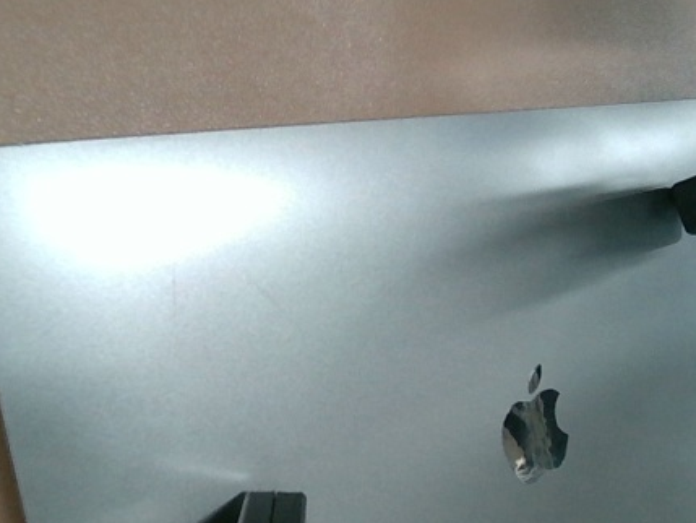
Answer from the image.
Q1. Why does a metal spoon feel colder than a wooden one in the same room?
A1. Metal conducts heat away from your hand faster than wood does.

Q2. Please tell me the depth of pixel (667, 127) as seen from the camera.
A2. around 0.263 m

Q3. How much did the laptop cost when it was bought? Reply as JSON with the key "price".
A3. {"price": "can't tell from the photo"}

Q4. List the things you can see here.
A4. A silver panel with a shiny apple logo, a brown surface, and black gripper parts at the edges.

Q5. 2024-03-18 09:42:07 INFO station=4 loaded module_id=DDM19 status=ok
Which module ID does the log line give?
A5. The module ID is DDM19.

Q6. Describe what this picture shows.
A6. A close view from above of a silver surface with an apple logo, lying on a brown surface, with bright light reflecting off it and black gripper parts at the edges.

